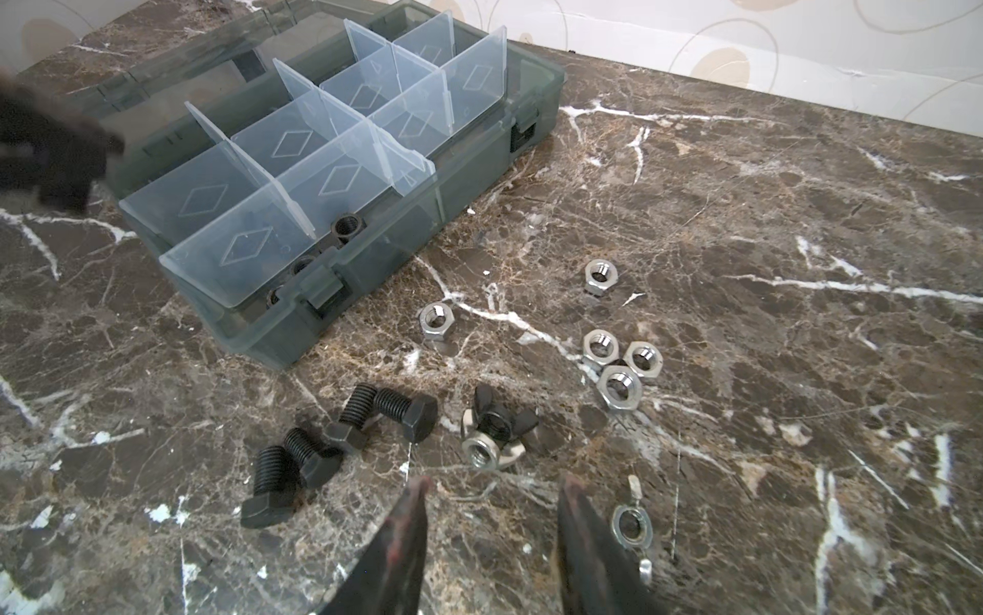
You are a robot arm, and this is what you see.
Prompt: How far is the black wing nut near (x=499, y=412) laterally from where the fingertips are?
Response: Roughly 4 millimeters to the right for the black wing nut near (x=499, y=412).

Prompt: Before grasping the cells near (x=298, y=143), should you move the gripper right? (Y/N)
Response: N.

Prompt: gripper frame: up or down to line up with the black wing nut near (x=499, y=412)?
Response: For pointing at the black wing nut near (x=499, y=412), the required vertical shift in the tool frame is down.

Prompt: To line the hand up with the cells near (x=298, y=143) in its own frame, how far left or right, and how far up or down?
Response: The sideways and vertical offset from the gripper's axis to the cells near (x=298, y=143) is 152 millimeters to the left and 73 millimeters up.

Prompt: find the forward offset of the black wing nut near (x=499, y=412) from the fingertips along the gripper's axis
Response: The black wing nut near (x=499, y=412) is 78 millimeters ahead.

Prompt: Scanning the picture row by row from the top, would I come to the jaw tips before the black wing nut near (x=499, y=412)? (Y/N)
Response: N.

